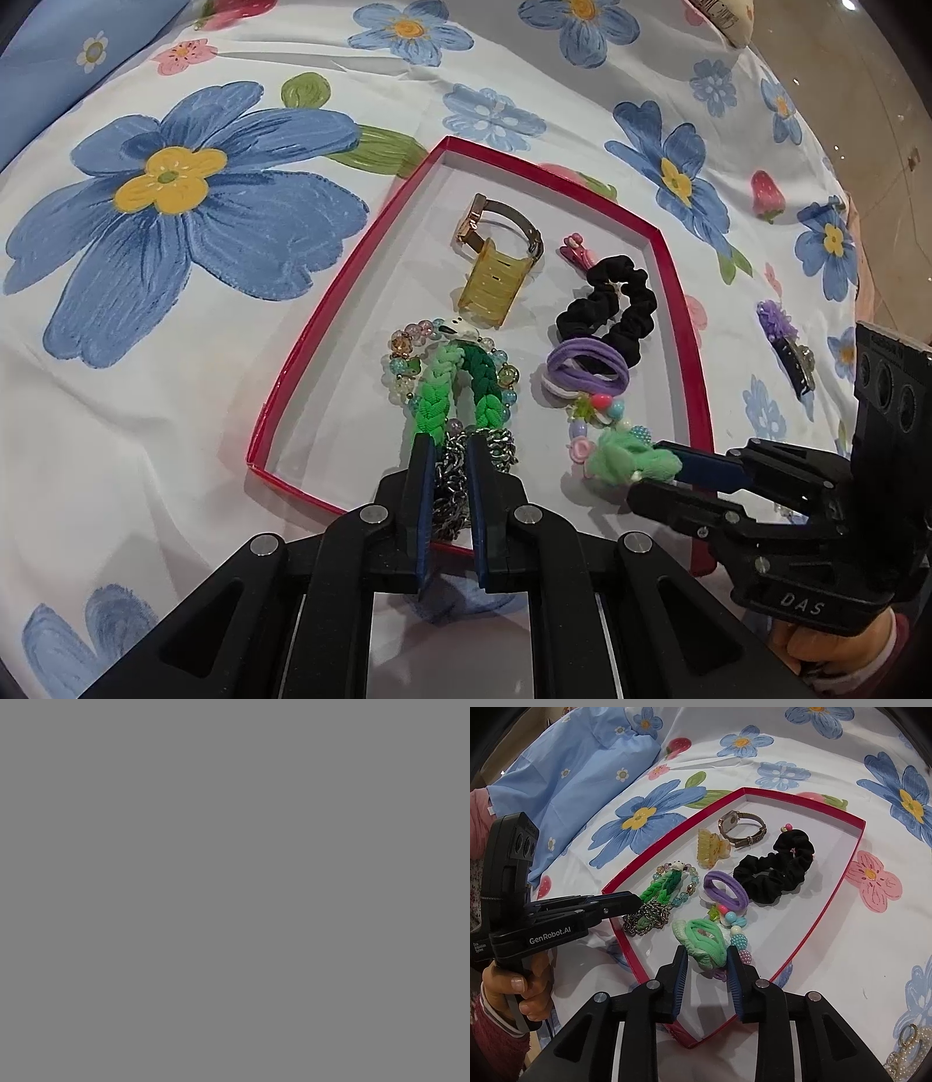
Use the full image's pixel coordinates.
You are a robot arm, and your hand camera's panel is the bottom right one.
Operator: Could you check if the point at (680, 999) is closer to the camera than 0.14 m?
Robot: yep
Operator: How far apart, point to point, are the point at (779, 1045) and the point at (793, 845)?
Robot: About 15.9 cm.
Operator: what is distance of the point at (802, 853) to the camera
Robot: Close to 13.6 cm.
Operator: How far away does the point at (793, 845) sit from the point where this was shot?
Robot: 14.7 cm, roughly.
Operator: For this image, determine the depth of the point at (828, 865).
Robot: 14.9 cm from the camera.
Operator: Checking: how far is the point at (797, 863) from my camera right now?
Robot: About 13.5 cm.
